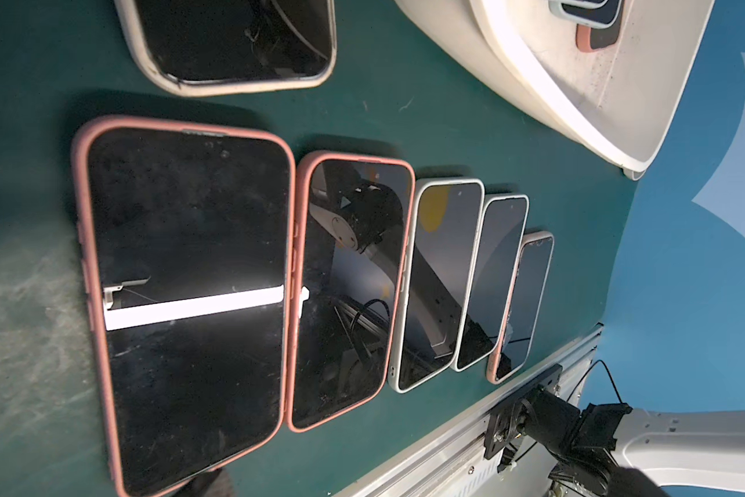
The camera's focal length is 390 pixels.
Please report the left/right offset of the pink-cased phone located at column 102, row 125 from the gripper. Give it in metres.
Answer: Left 0.10 m.
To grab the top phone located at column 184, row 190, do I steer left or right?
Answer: Left.
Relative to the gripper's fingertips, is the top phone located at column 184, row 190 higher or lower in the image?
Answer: Higher.
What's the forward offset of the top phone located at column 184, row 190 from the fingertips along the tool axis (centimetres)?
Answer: ~8 cm.
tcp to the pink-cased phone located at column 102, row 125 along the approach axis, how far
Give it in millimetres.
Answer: ~63 mm.
